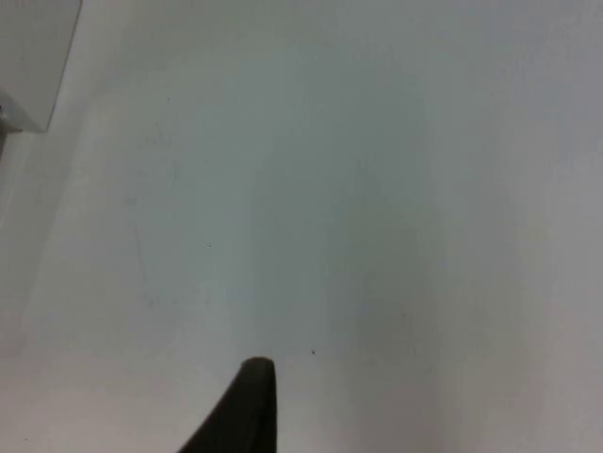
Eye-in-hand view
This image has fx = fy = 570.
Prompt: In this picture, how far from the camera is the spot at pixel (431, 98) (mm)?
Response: about 427 mm

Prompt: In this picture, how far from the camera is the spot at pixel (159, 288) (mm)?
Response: about 387 mm

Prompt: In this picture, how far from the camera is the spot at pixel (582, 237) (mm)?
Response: about 385 mm

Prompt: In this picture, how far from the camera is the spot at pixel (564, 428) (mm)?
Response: about 344 mm

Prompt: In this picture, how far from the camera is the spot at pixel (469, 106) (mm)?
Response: about 423 mm

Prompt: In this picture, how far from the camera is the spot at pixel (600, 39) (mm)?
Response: about 438 mm

